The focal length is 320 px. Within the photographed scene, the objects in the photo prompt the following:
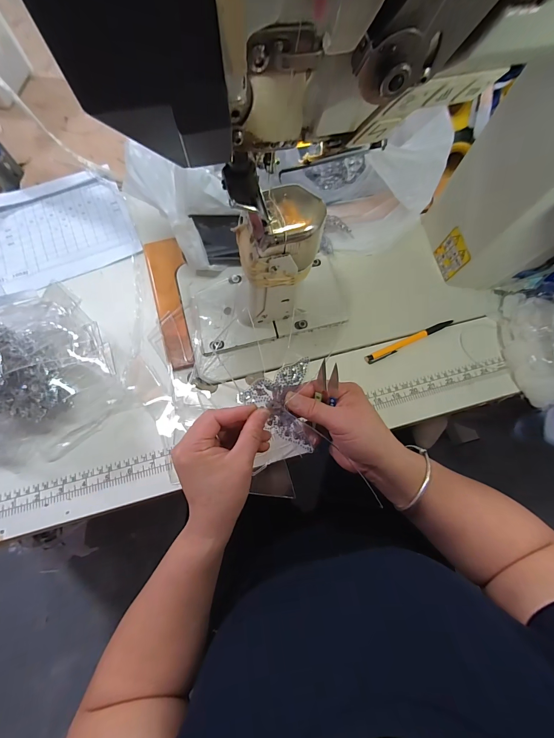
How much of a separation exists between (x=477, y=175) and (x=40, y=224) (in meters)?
0.61

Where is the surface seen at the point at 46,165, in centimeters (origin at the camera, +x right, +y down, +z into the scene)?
(-39.0, -34.5, 55.7)

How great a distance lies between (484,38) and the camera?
0.443ft

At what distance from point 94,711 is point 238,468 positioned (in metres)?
0.23

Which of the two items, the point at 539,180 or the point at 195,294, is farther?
the point at 195,294

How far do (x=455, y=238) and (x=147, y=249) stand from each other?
419 millimetres

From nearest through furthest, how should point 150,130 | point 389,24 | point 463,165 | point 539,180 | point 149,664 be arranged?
point 389,24, point 150,130, point 149,664, point 539,180, point 463,165

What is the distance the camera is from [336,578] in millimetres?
260

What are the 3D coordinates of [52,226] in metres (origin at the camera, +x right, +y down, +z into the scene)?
(-0.346, -0.219, 0.503)

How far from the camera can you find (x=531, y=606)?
0.784 ft

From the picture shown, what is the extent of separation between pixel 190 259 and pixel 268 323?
0.418ft

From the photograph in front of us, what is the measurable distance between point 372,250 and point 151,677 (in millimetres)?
529

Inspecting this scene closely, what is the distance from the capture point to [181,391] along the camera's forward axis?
1.321ft

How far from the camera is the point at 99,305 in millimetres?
454

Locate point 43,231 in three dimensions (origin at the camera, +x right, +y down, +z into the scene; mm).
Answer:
(-357, -211, 500)

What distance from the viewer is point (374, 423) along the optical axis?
0.955 feet

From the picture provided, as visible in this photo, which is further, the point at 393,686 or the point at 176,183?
the point at 176,183

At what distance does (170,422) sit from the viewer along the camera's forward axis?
387 mm

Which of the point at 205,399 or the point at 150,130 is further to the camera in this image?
the point at 205,399

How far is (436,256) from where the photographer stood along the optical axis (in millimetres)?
458

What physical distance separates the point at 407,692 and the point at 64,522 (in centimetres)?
35.5

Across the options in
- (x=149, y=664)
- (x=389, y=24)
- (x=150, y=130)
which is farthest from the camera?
(x=149, y=664)

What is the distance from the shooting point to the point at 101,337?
433 mm
